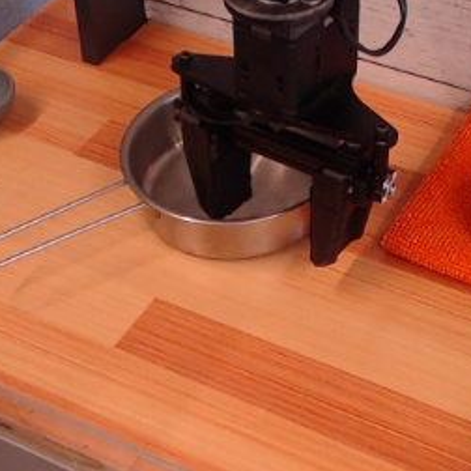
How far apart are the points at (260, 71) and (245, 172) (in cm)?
7.6
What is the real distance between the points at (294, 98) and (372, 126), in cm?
3.1
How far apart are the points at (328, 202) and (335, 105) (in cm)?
3.7
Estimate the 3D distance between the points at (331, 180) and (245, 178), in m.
0.07
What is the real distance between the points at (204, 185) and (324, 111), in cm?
7.0
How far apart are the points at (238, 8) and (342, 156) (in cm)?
6.9
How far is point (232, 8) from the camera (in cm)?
39.7
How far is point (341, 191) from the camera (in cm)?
42.5
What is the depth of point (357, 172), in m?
0.43
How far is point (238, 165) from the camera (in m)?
0.48
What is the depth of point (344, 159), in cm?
42.6
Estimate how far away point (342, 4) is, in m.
0.42
